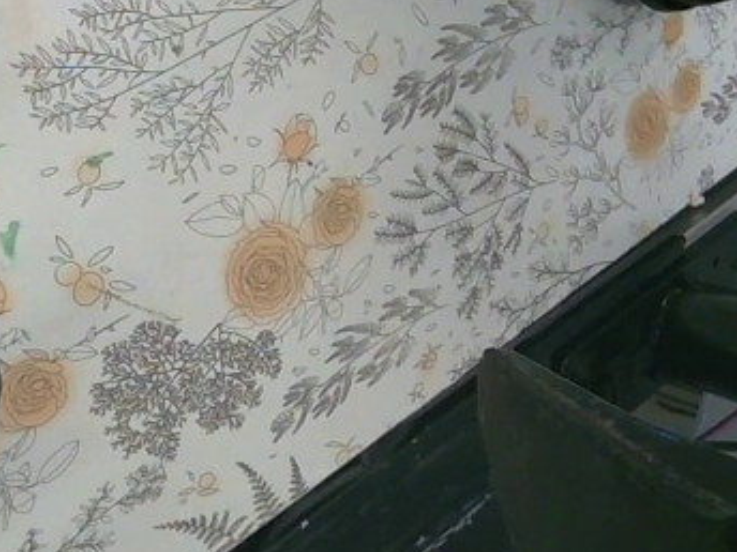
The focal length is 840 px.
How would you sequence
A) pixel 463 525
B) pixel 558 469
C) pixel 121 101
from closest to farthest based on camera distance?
pixel 558 469 < pixel 121 101 < pixel 463 525

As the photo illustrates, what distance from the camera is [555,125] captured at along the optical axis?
0.445 metres

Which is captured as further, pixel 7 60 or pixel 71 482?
pixel 71 482

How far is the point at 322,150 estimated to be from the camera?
35.1 cm

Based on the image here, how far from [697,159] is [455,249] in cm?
20.5

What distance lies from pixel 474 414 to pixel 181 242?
20.4 centimetres

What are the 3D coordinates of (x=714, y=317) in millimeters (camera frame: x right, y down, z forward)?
(192, 23, 504)

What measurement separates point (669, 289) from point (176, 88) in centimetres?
34.7

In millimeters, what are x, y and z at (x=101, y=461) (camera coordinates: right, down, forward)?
(-102, 71, 313)

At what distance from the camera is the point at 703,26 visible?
513 millimetres

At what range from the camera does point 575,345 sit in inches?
19.25

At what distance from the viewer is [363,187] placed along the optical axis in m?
0.370

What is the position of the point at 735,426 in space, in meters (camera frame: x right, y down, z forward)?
(0.249, 0.103, 0.617)

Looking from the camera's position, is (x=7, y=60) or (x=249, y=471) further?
(x=249, y=471)

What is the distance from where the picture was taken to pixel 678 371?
0.522 metres

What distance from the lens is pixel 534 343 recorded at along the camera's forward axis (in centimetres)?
47.0

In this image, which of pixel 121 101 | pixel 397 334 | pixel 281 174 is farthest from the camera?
pixel 397 334

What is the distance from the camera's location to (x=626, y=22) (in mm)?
465

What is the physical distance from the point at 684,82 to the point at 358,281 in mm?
254

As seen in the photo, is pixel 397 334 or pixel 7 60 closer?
pixel 7 60

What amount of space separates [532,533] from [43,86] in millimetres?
219

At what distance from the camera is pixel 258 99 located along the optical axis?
32.6 cm

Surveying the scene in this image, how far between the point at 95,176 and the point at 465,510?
28.1 centimetres
